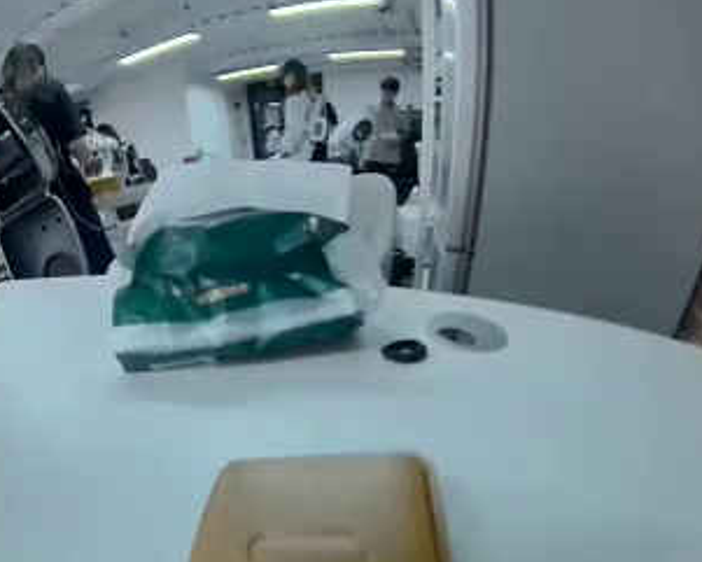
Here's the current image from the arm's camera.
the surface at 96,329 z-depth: 27.2 centimetres
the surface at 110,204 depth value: 157.6 centimetres
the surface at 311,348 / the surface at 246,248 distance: 7.7 centimetres
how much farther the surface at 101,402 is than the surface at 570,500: 5.4 centimetres
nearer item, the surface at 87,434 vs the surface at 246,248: the surface at 87,434
